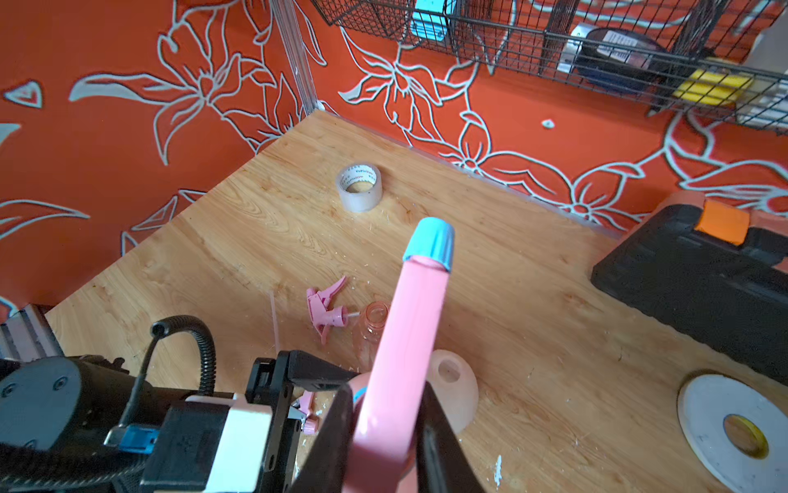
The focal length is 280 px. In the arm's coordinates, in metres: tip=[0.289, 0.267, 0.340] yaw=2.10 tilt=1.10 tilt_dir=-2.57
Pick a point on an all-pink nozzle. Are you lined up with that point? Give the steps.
All-pink nozzle: pixel (321, 310)
Where the gripper would land if it went straight down: (387, 397)
Gap right in the picture ≈ -0.130 m
Gap up in the picture ≈ 0.165 m
Picture right, in the arm's axes = (cos(yaw), sin(yaw)) = (cos(2.10), sin(2.10)) = (-0.505, 0.863)
Picture up, in the arm's axes = (-sin(yaw), cos(yaw)) = (-0.863, -0.505)
Move = gap right * picture right + gap up * picture up = -0.130 * (-0.505, 0.863) + 0.165 * (-0.863, -0.505) = (-0.077, -0.196) m
Goal = tip + move = (0.289, 0.267) + (-0.077, -0.196) = (0.212, 0.071) m
Length of the move = sqrt((-0.077)^2 + (-0.196)^2) = 0.211 m
Lined up (within 0.02 m)? 0.211 >= 0.02, so no
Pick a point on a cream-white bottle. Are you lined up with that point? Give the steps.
Cream-white bottle: pixel (452, 384)
Where the gripper would land if it went straight down: (387, 397)
Gap right in the picture ≈ 0.048 m
Gap up in the picture ≈ 0.039 m
Picture right, in the arm's axes = (cos(yaw), sin(yaw)) = (cos(2.10), sin(2.10)) = (-0.505, 0.863)
Picture up, in the arm's axes = (-sin(yaw), cos(yaw)) = (-0.863, -0.505)
Move = gap right * picture right + gap up * picture up = 0.048 * (-0.505, 0.863) + 0.039 * (-0.863, -0.505) = (-0.058, 0.022) m
Goal = tip + move = (0.289, 0.267) + (-0.058, 0.022) = (0.231, 0.289) m
Length of the move = sqrt((-0.058)^2 + 0.022^2) = 0.062 m
Lined up (within 0.02 m)? 0.062 >= 0.02, so no
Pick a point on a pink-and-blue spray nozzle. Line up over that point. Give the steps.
Pink-and-blue spray nozzle: pixel (411, 315)
Where the gripper would land if it went straight down: (387, 397)
Gap right in the picture ≈ 0.010 m
Gap up in the picture ≈ 0.015 m
Picture right, in the arm's axes = (cos(yaw), sin(yaw)) = (cos(2.10), sin(2.10)) = (-0.505, 0.863)
Picture up, in the arm's axes = (-sin(yaw), cos(yaw)) = (-0.863, -0.505)
Move = gap right * picture right + gap up * picture up = 0.010 * (-0.505, 0.863) + 0.015 * (-0.863, -0.505) = (-0.018, 0.001) m
Goal = tip + move = (0.289, 0.267) + (-0.018, 0.001) = (0.271, 0.268) m
Length of the move = sqrt((-0.018)^2 + 0.001^2) = 0.018 m
Lined up to begin with (within 0.02 m)? 0.018 < 0.02, so yes
